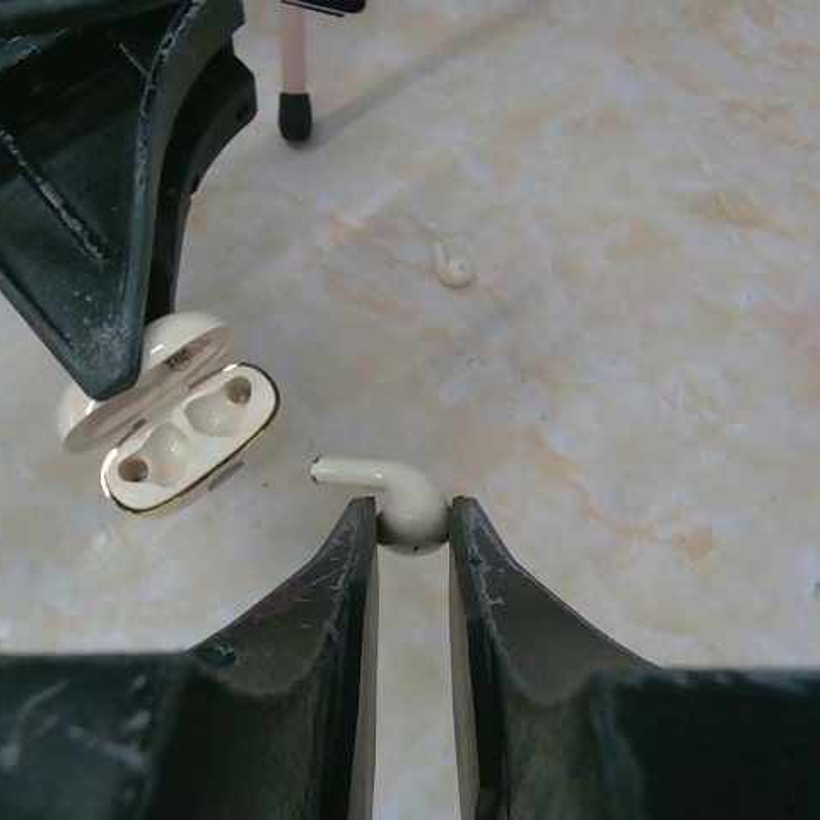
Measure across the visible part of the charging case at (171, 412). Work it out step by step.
True span ~ 4.5 cm
Opposite edges: (101, 467), (235, 364)
Span in the image = sqrt((235 - 101)**2 + (467 - 364)**2) = 169 px
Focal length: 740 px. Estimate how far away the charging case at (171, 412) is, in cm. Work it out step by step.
Distance = focal length * true span / span in the image = 740 * 4.5 / 169 = 19.7 cm
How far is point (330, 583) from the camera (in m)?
0.097
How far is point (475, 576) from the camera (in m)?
0.101
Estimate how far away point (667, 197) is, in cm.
43.5
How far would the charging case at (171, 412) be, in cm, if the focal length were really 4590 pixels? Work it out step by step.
Distance = focal length * true span / span in the image = 4590 * 4.5 / 169 = 122.2 cm
